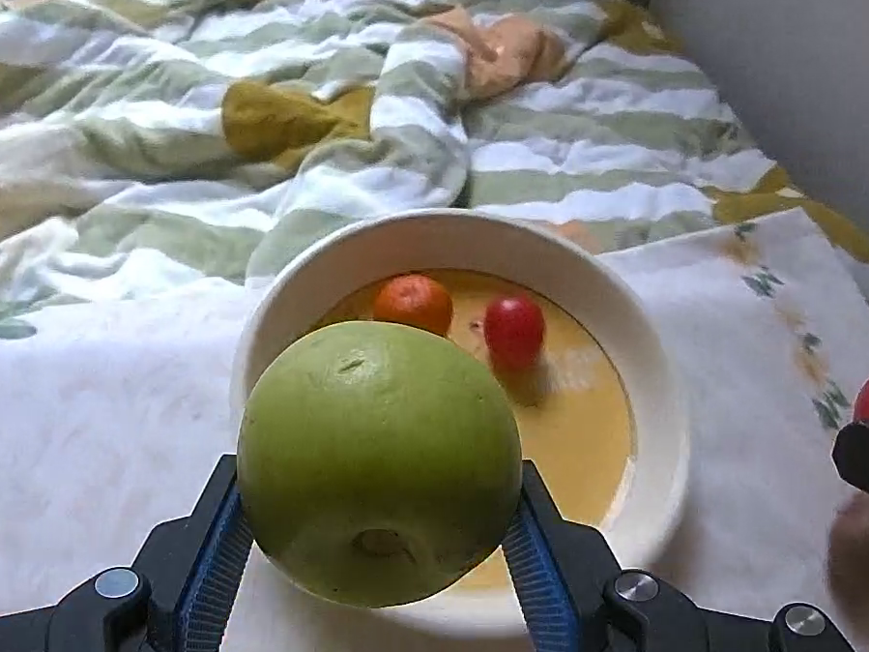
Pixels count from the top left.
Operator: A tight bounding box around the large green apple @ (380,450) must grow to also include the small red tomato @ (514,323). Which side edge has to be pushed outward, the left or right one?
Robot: right
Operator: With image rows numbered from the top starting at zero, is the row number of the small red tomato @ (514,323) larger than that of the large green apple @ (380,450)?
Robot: no
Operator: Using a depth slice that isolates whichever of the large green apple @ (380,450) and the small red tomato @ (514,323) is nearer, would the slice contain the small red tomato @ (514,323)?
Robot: no
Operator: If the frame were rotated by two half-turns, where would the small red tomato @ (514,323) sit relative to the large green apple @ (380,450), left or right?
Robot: right
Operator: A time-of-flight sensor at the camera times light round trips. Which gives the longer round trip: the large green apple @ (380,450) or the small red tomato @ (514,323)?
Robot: the small red tomato
